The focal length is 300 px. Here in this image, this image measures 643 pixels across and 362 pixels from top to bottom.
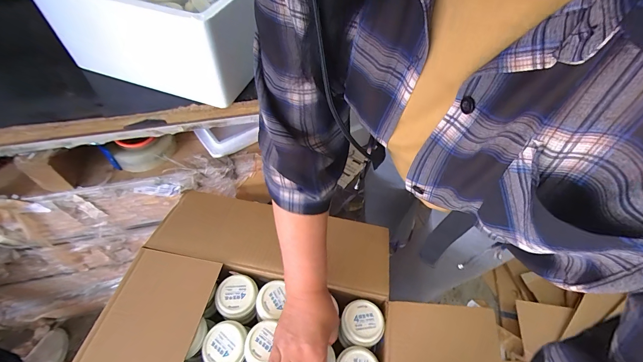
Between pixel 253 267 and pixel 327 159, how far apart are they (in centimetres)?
28.5

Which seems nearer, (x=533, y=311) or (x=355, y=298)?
(x=355, y=298)

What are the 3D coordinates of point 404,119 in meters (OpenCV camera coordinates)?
(0.073, -0.054, 0.264)

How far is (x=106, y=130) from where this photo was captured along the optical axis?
52.9 centimetres

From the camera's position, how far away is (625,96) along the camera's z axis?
14.5 centimetres

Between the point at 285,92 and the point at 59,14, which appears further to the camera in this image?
the point at 59,14

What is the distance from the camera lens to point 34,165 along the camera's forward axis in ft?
1.724

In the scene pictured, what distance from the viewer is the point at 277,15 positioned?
10.26 inches

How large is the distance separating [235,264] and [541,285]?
3.844 ft

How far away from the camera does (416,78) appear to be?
0.757 ft

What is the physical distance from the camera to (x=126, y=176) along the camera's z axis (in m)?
0.614

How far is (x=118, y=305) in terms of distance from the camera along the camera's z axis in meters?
0.479

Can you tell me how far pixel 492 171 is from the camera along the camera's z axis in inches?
8.74

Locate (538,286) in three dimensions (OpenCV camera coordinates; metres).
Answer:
(0.818, 0.397, 1.132)

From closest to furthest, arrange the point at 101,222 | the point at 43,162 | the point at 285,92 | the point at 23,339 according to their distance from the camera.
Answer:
1. the point at 285,92
2. the point at 43,162
3. the point at 101,222
4. the point at 23,339

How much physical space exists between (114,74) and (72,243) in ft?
1.396

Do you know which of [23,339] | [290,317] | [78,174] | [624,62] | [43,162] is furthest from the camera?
[23,339]

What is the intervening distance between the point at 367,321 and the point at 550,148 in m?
0.411

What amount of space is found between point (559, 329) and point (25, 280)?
5.308 feet

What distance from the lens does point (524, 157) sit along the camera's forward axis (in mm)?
193

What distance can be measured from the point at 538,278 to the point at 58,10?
5.285 feet

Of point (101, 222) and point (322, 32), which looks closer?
point (322, 32)

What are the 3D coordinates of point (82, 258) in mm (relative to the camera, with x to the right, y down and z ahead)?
(-605, 196, 759)
